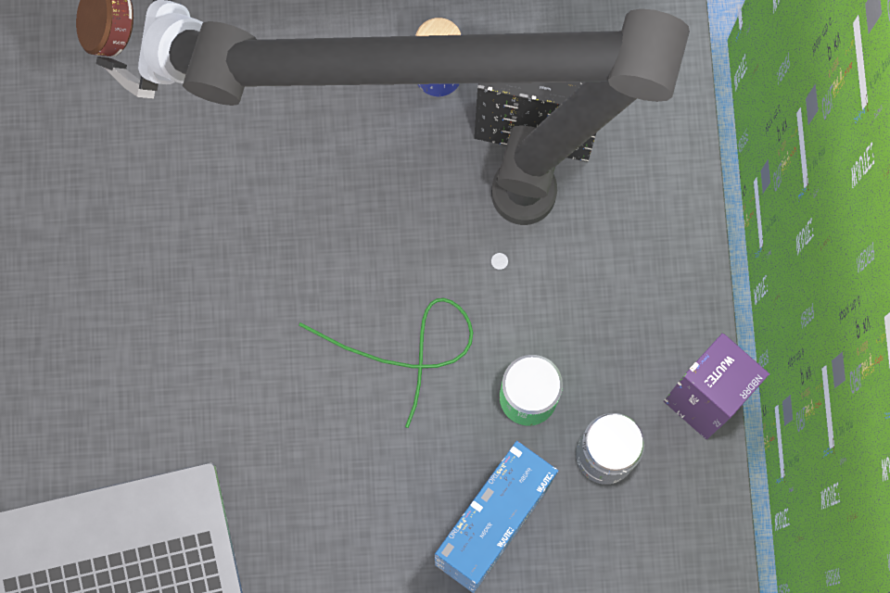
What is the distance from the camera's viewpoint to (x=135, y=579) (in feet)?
7.64

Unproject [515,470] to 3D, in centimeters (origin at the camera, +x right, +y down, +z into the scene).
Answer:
(8.2, 20.1, 216.1)

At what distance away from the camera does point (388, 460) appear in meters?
2.37

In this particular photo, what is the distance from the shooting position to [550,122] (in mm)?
2100

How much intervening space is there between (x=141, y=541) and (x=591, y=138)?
75.8 cm

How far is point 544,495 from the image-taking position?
7.754ft

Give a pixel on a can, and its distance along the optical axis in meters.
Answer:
[530, 389], 2.280 meters

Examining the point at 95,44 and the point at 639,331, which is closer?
the point at 95,44

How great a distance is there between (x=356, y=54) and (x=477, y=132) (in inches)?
20.70

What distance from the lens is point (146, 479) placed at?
2354mm

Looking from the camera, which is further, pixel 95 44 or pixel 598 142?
pixel 598 142

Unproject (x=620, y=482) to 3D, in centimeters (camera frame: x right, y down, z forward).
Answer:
(22.3, 23.6, 236.7)

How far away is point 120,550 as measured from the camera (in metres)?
2.33

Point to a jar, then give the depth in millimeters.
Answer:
(610,448), 2239 millimeters

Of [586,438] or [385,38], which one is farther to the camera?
[586,438]

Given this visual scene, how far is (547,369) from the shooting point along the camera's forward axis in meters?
2.29

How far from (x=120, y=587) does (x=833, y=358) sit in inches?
40.97

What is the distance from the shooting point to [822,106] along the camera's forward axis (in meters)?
2.62

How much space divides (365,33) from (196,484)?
25.08 inches
